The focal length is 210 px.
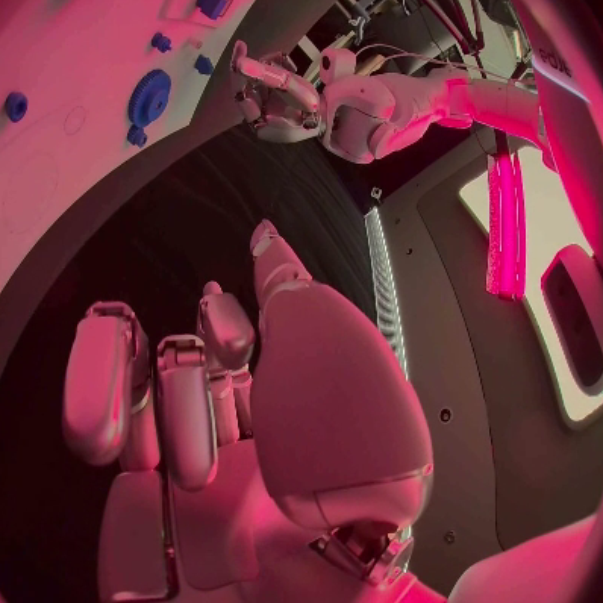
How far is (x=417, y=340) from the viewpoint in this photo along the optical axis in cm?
151.9

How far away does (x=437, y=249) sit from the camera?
1.853m

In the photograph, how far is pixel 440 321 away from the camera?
4.824 feet

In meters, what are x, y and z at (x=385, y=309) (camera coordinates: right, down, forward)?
(0.806, 0.056, 1.884)

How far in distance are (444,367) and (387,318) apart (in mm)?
648

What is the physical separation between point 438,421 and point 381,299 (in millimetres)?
1096

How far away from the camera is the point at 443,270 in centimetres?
169.1

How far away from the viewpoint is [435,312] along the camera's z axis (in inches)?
60.53

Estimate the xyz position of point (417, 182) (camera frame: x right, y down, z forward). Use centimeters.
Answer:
(174.7, -141.1, 263.8)

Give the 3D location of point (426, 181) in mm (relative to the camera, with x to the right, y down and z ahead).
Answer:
(1837, -1395, 2527)

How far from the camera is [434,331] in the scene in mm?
1468

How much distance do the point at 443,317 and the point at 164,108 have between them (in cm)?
187.8

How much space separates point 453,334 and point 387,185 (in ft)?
6.958

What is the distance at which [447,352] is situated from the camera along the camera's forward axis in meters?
1.311

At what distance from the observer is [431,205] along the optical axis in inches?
87.46

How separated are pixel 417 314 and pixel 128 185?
75.81 inches

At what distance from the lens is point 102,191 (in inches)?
7.03
